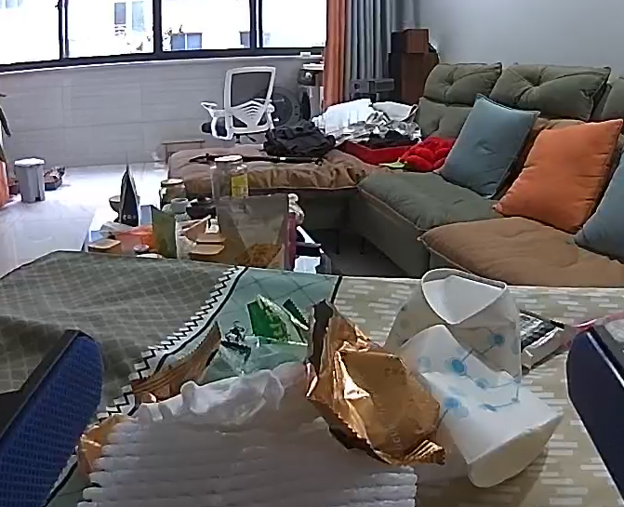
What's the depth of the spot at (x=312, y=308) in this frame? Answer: ~0.423 m
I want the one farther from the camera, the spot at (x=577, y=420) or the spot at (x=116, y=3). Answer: the spot at (x=116, y=3)
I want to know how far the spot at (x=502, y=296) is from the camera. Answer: ~0.281 m
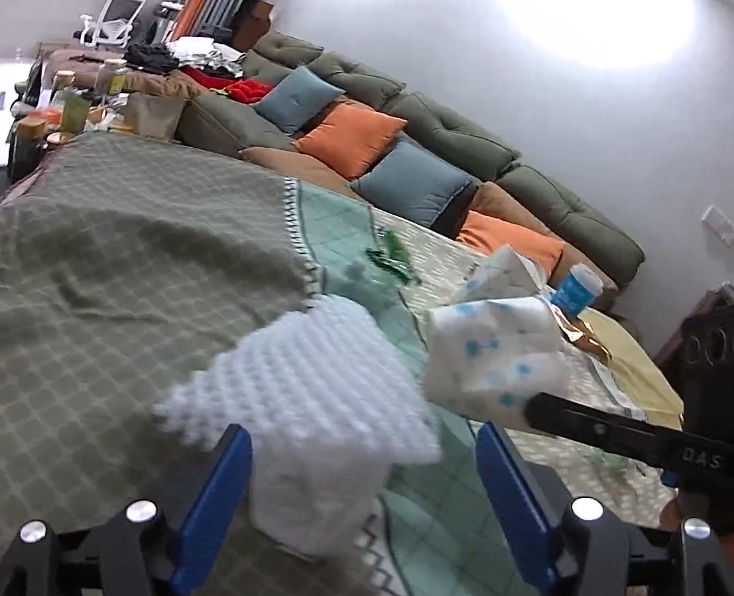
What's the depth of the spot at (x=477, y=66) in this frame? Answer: ~1.820 m
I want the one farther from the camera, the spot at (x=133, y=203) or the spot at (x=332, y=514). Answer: the spot at (x=133, y=203)
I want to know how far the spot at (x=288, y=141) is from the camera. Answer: ~1.757 m
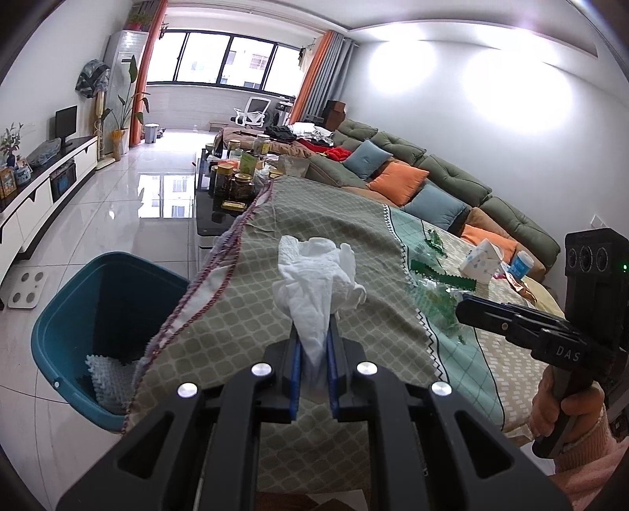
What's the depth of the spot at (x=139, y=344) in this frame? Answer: ~0.272 m
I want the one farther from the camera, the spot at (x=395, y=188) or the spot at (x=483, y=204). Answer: the spot at (x=395, y=188)
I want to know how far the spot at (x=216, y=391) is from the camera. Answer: ~0.072 m
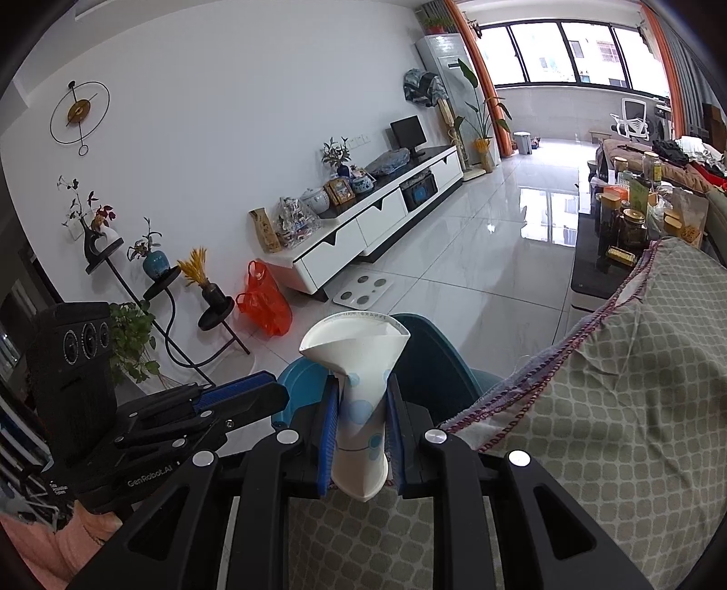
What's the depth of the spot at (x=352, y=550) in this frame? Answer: ~0.100 m
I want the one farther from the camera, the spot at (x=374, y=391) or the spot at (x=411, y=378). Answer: the spot at (x=411, y=378)
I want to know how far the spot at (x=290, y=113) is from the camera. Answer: ~1.406 m
